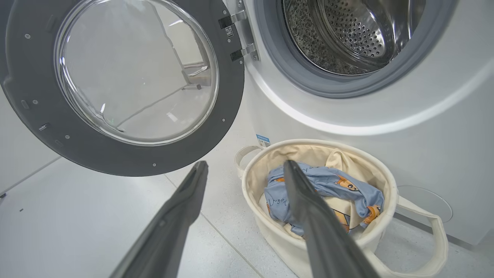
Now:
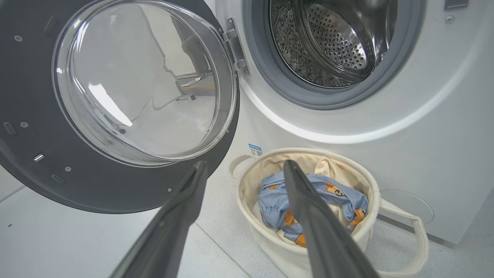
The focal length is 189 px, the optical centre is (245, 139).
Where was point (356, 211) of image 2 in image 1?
[371, 207]
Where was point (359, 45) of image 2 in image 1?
[378, 31]
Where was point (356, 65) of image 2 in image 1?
[373, 52]
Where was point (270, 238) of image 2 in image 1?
[276, 231]
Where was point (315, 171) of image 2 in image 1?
[327, 164]
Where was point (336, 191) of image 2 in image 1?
[349, 186]
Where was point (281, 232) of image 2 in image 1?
[288, 226]
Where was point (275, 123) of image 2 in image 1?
[285, 113]
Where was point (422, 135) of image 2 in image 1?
[449, 127]
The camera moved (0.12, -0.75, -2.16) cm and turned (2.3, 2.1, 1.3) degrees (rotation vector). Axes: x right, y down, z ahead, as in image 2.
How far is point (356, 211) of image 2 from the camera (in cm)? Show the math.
Match in image 1: (371, 207)
Lens distortion: small
Without the rotation = (371, 207) rotated by (-2.3, -2.1, -1.3) degrees = (365, 211)
Disparity in x = 365 − 356 = 9 px, too small to triangulate
Depth ≈ 34.5 cm
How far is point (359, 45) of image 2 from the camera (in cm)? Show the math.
Match in image 1: (378, 31)
Lens distortion: small
Without the rotation = (378, 31) rotated by (-2.3, -2.1, -1.3) degrees = (363, 41)
Disparity in x = 363 − 359 = 4 px, too small to triangulate
Depth ≈ 63.5 cm
